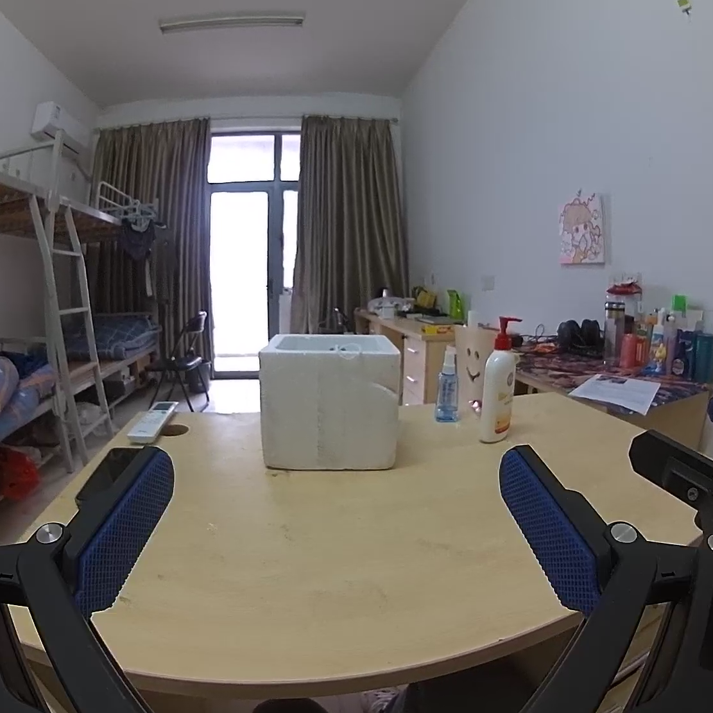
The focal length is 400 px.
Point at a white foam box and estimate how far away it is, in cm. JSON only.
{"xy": [330, 403], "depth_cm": 49.1}
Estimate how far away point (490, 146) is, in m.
2.15
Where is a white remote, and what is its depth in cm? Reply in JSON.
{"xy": [153, 420], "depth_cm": 61.5}
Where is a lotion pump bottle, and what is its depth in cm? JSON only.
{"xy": [498, 387], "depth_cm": 56.7}
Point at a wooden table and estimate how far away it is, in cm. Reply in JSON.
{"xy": [332, 559], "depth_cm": 31.9}
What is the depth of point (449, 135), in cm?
273.4
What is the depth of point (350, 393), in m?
0.49
